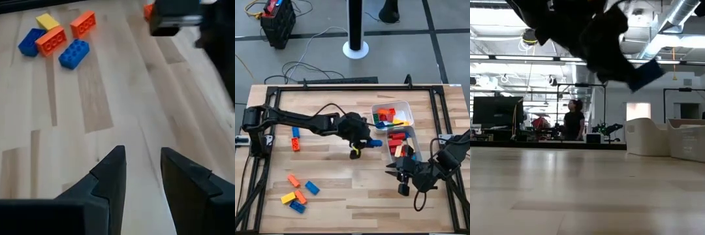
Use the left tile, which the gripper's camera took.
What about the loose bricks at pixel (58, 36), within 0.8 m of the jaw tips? yes
